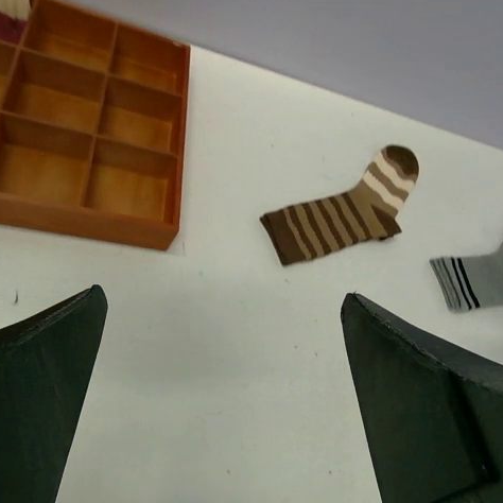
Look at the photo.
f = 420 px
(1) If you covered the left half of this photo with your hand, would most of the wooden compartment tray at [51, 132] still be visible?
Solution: no
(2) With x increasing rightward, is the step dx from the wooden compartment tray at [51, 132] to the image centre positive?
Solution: yes
